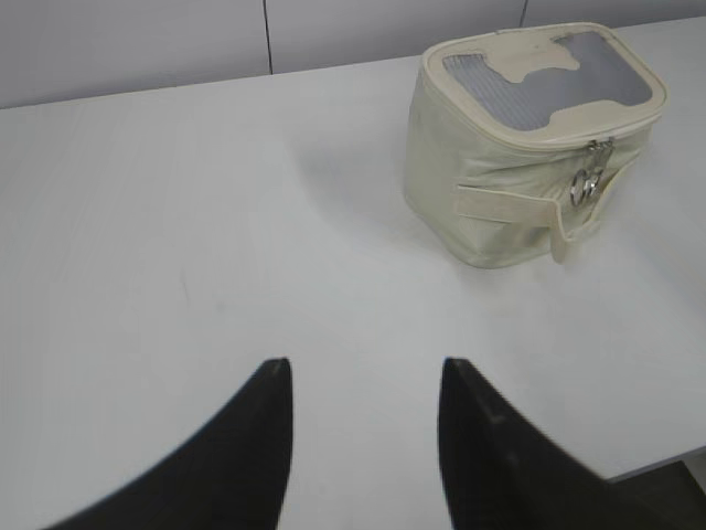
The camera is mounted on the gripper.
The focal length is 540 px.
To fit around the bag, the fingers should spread 17.3 cm.
